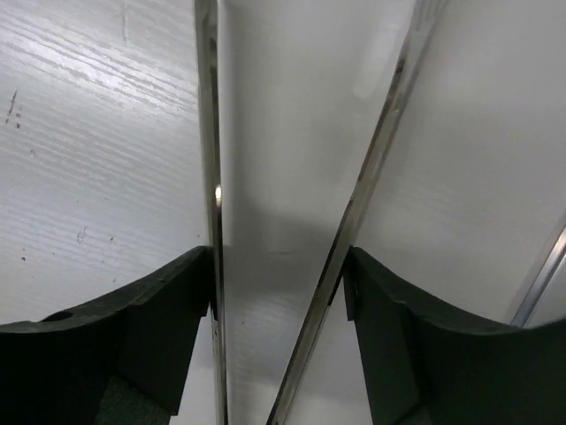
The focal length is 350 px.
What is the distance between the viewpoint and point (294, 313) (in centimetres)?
16.0

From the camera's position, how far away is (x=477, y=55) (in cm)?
13.7

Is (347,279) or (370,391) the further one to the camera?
(347,279)

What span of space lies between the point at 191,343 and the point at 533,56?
0.175 metres

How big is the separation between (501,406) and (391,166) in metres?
0.110

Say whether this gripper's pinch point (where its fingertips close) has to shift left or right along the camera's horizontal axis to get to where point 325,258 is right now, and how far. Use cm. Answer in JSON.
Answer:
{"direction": "right", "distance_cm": 2.1}

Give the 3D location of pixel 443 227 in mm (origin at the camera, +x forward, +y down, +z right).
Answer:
(154, 8, 68)

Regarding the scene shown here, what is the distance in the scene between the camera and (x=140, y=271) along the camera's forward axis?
0.150 meters

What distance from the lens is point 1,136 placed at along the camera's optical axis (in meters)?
0.134

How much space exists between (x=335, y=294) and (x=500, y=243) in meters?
0.079

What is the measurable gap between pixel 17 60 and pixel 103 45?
33mm

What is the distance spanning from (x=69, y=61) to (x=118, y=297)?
9.5 cm

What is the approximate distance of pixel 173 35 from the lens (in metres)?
0.129

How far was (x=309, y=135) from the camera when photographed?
0.141m

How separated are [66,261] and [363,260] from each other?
125 millimetres

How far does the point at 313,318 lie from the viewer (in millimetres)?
161

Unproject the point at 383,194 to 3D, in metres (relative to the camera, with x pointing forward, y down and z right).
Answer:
(0.148, -0.007, 0.039)

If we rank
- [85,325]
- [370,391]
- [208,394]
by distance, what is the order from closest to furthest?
[85,325] < [370,391] < [208,394]

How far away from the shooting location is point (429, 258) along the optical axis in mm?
157

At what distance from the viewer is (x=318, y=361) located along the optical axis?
0.548 ft

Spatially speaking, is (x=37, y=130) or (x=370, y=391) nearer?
(x=370, y=391)

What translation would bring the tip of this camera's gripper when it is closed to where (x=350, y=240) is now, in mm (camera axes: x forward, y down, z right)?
(3, -6, 32)

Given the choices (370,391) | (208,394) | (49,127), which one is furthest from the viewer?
(208,394)

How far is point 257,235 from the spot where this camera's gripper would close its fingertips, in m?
0.012

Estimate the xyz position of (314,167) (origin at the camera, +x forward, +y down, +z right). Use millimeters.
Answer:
(144, -17, 10)

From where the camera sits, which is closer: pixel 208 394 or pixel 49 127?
pixel 49 127

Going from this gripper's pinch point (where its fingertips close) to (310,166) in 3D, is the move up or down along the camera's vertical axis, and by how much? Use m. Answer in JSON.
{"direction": "up", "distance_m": 0.037}
